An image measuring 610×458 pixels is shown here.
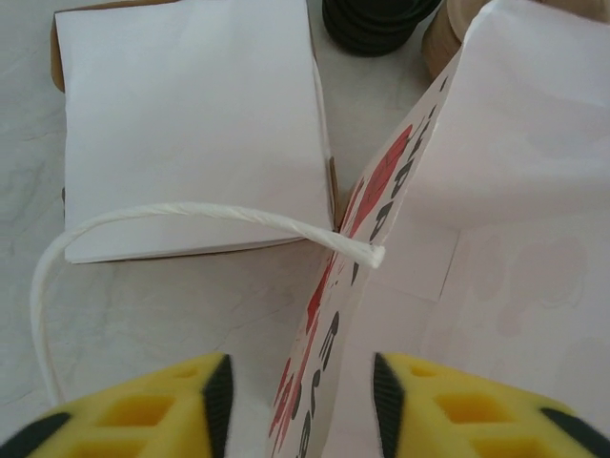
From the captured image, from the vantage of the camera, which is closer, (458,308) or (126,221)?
(126,221)

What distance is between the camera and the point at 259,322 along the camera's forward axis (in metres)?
0.34

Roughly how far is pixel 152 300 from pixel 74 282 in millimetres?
73

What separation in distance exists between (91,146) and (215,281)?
149 millimetres

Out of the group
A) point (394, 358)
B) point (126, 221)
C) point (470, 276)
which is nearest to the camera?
point (394, 358)

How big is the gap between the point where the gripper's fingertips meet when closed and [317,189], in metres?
0.21

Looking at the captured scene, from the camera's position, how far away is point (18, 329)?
334 mm

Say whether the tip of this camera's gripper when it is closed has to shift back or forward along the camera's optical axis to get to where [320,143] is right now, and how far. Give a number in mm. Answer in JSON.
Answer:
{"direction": "forward", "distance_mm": 199}

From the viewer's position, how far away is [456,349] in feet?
1.06

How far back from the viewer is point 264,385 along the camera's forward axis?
13.10 inches

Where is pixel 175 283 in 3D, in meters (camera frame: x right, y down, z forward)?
(-0.112, 0.049, 0.339)

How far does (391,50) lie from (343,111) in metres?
0.07

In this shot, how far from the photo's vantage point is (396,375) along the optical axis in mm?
74

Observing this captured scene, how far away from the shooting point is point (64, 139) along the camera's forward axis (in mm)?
348

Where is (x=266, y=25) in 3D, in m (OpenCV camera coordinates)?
(-0.027, -0.164, 0.297)

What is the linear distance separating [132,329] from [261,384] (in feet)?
0.41

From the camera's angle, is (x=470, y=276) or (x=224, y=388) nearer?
(x=224, y=388)

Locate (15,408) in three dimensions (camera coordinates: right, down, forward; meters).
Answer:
(-0.251, 0.158, 0.328)

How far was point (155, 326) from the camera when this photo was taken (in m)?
0.34

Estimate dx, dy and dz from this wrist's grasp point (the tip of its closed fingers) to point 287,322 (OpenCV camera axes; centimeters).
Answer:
(-1.2, 4.8, 24.5)

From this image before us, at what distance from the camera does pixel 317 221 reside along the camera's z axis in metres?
0.29

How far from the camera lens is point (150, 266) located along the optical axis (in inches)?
13.38

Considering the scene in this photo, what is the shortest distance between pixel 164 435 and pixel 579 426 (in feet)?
0.21

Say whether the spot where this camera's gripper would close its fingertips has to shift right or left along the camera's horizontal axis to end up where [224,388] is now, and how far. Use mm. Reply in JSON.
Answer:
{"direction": "left", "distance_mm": 18}

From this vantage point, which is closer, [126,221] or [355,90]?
[126,221]

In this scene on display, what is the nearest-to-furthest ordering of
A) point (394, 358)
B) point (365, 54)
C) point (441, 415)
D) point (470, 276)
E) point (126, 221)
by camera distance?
1. point (441, 415)
2. point (394, 358)
3. point (126, 221)
4. point (470, 276)
5. point (365, 54)
